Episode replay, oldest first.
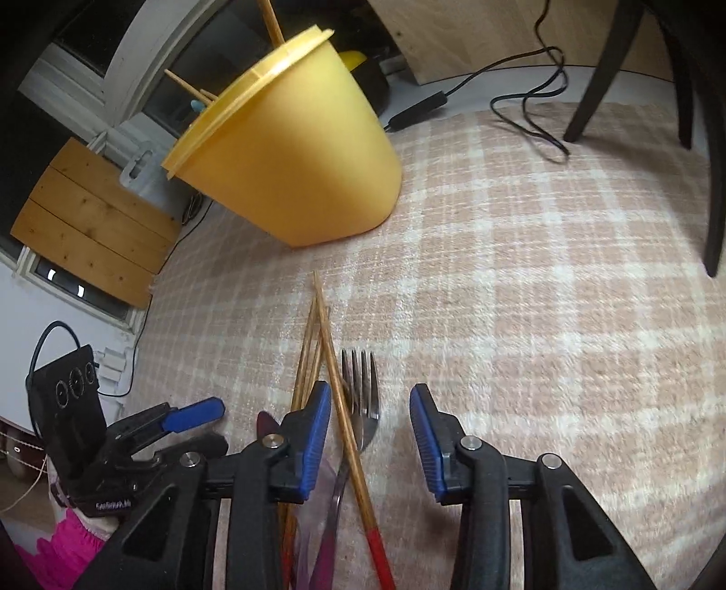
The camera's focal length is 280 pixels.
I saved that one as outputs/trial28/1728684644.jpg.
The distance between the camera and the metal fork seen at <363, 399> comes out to 6.1 inches.
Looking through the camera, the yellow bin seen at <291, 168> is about 5.7 inches away.
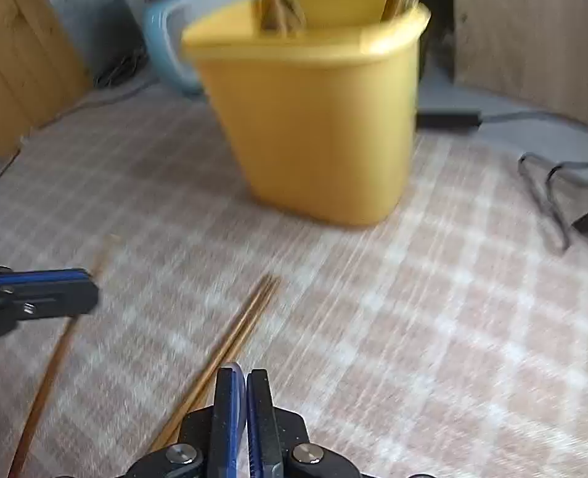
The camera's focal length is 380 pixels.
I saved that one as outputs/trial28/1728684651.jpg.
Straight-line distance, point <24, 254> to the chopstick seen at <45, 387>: 6.8 inches.
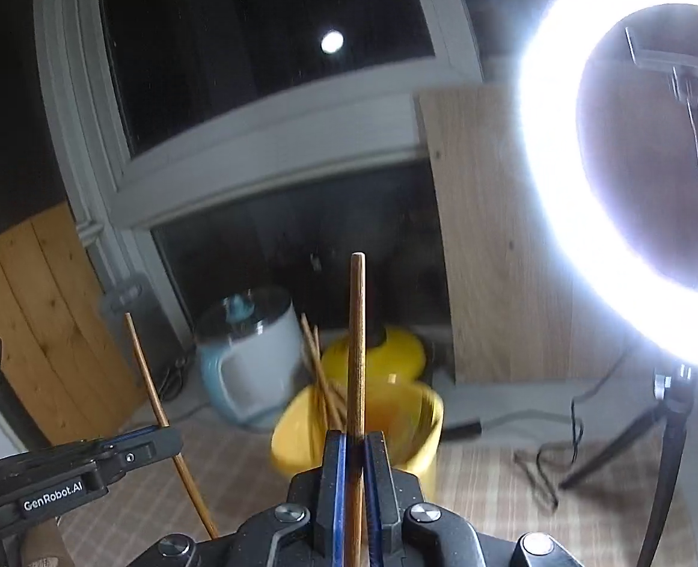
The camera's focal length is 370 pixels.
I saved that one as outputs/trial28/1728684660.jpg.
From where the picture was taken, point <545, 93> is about 7.7 inches away.
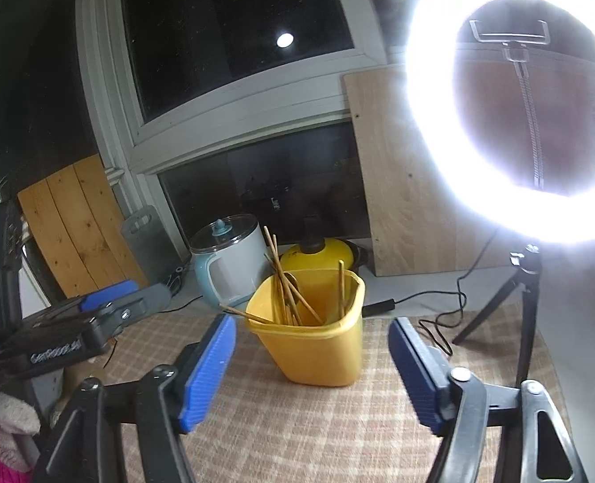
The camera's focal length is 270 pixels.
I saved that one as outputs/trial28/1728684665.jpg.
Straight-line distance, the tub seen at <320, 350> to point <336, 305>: 3.7 inches.
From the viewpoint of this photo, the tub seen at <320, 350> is 11.9 inches away.
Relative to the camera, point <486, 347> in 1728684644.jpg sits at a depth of 5.3 inches.
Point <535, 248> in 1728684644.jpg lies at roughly 5.4 inches from the camera.
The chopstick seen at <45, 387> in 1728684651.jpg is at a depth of 8.4 inches.
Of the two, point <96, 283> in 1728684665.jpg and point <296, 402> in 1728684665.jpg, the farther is point <96, 283> in 1728684665.jpg.
